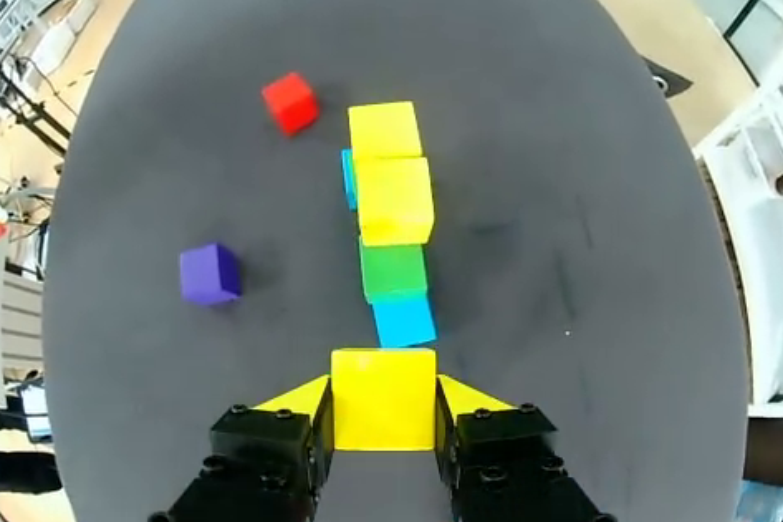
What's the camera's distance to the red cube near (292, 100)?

Around 22.6 cm.

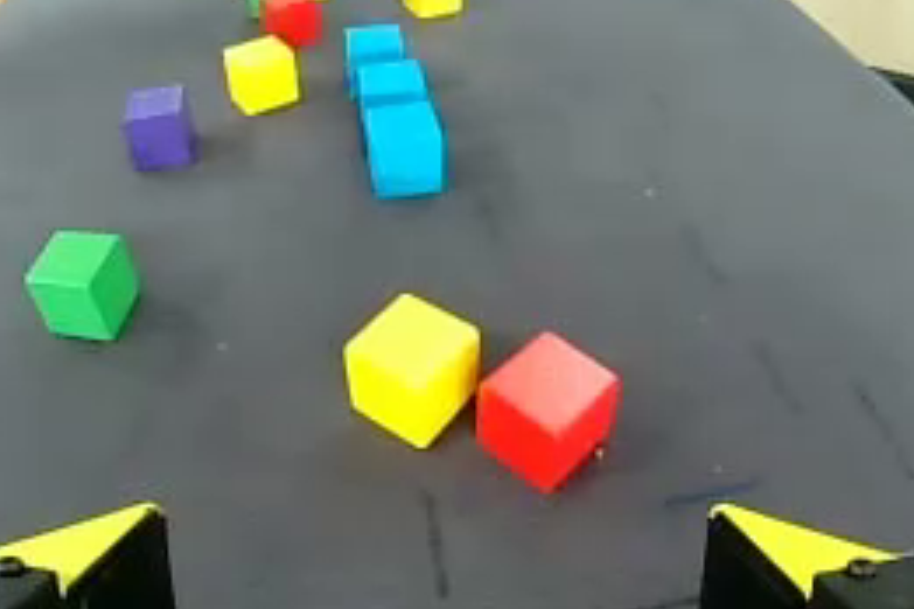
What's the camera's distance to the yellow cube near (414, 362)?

Around 21.6 cm.

